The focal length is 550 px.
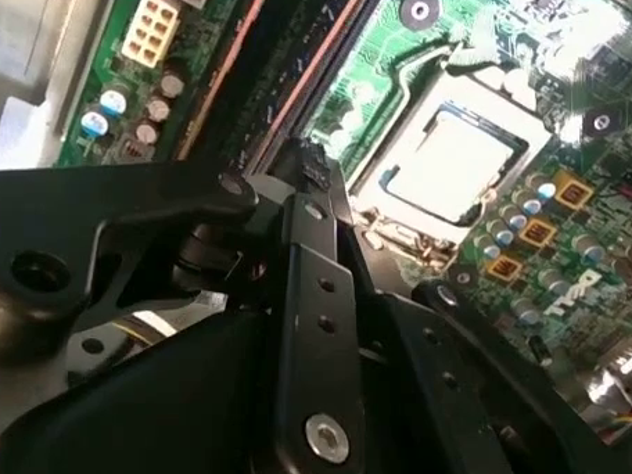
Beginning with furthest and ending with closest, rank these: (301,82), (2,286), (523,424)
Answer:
(301,82) > (523,424) > (2,286)

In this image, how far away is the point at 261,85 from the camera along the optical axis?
0.163 meters

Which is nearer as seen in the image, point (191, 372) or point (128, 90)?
point (191, 372)

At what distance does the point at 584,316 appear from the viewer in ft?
0.779

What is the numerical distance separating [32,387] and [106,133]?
4.88 inches

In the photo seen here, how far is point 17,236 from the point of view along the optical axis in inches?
2.76

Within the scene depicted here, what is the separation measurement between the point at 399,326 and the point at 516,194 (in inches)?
4.71

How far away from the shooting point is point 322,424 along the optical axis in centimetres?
6.6

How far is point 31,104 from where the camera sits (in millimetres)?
174

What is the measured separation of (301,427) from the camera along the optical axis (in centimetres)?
6.4

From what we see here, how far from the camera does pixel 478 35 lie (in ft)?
0.542

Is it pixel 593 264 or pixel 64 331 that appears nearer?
pixel 64 331

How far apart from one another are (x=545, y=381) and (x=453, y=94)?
0.324 ft

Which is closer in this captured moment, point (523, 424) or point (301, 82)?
point (523, 424)

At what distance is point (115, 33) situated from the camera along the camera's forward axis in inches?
6.17

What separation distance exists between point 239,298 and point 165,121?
0.078 m

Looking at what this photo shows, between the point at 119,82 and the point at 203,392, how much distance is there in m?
0.122

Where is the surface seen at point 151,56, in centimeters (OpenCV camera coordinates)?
(-4.7, -5.2, 15.3)

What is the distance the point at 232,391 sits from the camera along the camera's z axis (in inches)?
2.89

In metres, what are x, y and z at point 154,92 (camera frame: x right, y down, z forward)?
(-0.048, -0.043, 0.158)

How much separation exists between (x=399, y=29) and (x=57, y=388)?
0.452ft

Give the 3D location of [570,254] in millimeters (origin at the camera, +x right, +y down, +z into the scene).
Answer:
(98, 6, 217)

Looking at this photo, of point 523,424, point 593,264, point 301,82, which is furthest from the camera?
point 593,264
